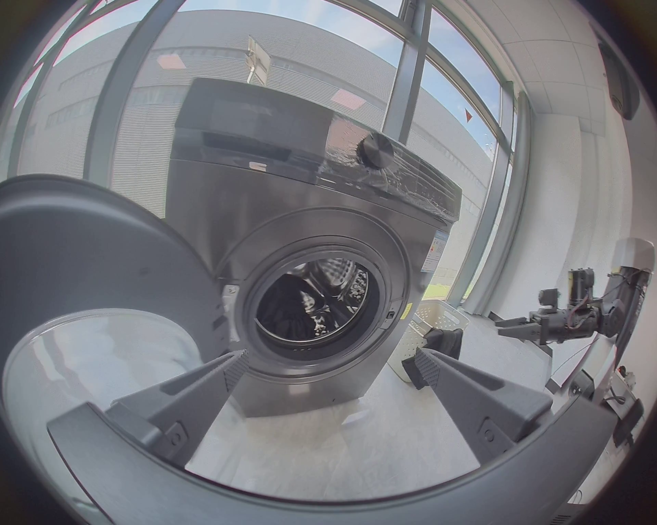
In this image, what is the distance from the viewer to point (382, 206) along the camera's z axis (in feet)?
1.003

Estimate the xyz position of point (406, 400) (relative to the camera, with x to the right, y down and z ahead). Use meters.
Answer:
(0.360, 0.643, 0.655)

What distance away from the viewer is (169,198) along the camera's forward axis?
7.31 inches

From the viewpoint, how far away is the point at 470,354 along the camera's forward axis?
3.423 feet

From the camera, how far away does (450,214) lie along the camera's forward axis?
370 millimetres

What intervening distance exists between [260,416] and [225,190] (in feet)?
2.206

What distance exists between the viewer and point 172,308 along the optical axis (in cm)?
14.2

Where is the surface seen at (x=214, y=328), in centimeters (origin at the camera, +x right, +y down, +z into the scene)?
(-16.5, 9.5, 22.0)

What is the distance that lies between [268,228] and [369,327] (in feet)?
1.153

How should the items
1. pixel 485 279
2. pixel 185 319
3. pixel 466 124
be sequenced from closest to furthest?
pixel 185 319 → pixel 466 124 → pixel 485 279

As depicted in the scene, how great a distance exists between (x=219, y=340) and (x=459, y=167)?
1734mm

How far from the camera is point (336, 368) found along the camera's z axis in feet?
1.517

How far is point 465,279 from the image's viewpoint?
165.4 centimetres

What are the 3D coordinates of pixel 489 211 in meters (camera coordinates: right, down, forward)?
(1.637, -0.523, 1.385)

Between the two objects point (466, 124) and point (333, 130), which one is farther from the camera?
point (466, 124)

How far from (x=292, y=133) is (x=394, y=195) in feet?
0.663

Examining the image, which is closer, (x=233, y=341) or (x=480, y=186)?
(x=233, y=341)

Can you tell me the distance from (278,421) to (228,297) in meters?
0.535

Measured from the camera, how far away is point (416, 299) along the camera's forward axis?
1.524 feet

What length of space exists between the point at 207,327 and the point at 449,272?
204.1cm

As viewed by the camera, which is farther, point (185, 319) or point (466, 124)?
point (466, 124)

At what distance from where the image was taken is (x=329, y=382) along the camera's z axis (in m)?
0.479

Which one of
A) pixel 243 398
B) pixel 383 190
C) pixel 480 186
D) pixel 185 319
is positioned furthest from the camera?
pixel 480 186
